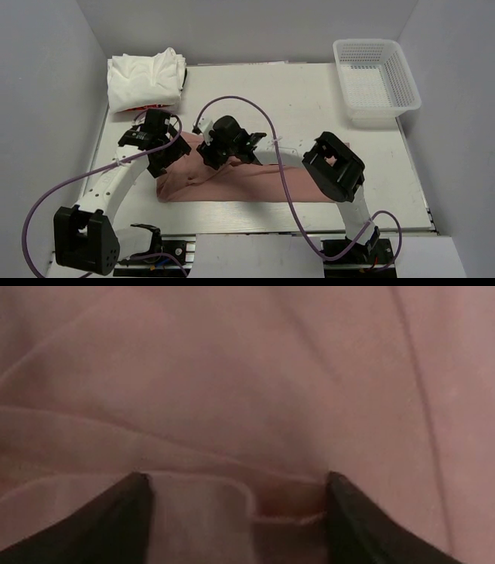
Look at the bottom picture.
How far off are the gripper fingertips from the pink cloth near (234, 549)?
2.4 centimetres
